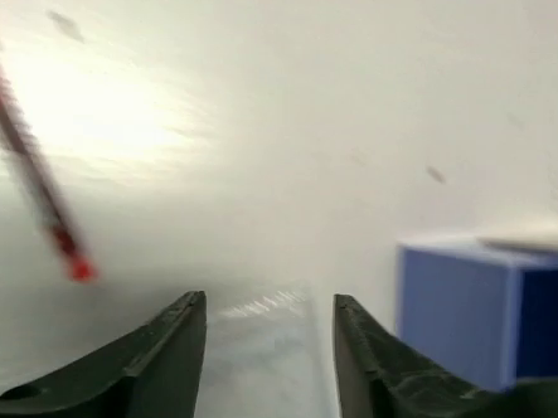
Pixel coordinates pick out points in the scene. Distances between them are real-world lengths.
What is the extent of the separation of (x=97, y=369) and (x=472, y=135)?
0.891ft

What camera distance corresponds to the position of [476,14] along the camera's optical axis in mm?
297

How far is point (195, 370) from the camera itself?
0.442ft

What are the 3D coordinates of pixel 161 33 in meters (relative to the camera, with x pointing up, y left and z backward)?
(0.077, 0.051, -0.224)

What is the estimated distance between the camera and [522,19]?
0.312m

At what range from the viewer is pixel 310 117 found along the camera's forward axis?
0.255 m

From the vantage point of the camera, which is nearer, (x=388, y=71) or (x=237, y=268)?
(x=237, y=268)

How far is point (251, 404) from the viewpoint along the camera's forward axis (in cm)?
24.7

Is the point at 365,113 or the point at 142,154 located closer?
the point at 142,154

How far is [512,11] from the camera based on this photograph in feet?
1.012

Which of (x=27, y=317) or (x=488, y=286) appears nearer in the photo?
(x=27, y=317)

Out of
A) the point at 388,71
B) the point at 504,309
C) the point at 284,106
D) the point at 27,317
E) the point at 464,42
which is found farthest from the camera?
the point at 464,42

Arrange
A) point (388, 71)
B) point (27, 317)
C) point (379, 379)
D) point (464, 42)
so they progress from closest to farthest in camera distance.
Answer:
point (379, 379) → point (27, 317) → point (388, 71) → point (464, 42)

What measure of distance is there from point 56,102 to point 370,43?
0.159m

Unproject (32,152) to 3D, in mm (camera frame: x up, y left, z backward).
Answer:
(23, 100, -204)

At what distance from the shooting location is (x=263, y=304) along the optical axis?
24.8cm

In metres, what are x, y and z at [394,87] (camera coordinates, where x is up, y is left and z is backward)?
(0.066, -0.064, -0.276)

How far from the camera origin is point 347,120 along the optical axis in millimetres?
264

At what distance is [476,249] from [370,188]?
3.26 inches

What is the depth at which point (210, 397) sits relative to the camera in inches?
9.37

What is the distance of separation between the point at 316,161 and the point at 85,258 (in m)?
0.122

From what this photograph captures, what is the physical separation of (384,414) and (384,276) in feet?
0.703

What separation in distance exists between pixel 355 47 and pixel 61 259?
179 millimetres
